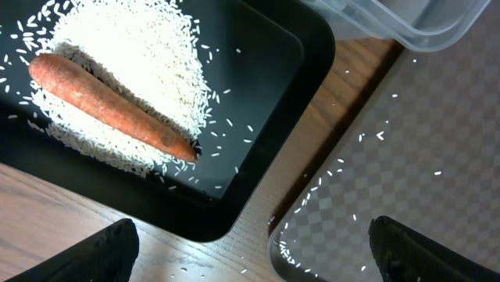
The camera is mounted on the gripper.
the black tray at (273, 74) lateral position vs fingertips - right 18mm
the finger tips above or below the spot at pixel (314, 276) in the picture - above
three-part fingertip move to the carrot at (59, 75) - left 128mm, then up 38mm, then forward 99mm
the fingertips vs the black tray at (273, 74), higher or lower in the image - lower
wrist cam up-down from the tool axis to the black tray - up 30mm
